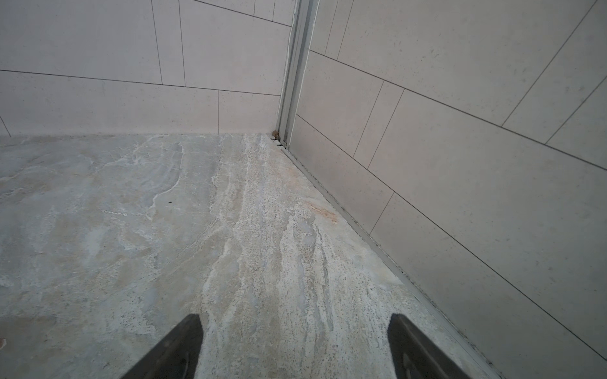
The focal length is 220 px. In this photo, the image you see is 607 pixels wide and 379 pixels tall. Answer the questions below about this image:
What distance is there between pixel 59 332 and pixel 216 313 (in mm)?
109

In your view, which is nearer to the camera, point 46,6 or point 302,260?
point 302,260

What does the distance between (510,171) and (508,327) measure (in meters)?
0.16

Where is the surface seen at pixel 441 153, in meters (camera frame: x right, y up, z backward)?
(0.173, 0.041, -0.286)

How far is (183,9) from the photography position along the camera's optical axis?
352 millimetres

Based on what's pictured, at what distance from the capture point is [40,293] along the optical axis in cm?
15.8

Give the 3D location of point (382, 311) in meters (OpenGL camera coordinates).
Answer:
(0.082, -0.120, -0.225)

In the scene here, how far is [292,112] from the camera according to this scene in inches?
20.69

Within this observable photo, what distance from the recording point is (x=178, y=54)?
377mm

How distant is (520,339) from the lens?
239 millimetres

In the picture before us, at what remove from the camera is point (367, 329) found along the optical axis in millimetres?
207

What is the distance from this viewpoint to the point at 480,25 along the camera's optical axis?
0.807ft

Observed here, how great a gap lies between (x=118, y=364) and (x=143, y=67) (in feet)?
1.31

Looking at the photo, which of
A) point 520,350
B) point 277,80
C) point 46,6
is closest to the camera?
point 520,350

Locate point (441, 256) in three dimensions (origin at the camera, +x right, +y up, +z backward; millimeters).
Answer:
(184, -85, -297)

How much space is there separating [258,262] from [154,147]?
0.27 m

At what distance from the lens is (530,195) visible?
22.7 centimetres

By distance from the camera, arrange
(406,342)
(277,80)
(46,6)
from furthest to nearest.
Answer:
(277,80) → (46,6) → (406,342)

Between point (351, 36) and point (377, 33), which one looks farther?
point (351, 36)

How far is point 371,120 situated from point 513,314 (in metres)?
0.29

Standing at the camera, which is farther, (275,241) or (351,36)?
(351,36)

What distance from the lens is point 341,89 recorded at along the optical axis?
408 mm

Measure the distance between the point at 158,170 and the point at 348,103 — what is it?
32.5 cm
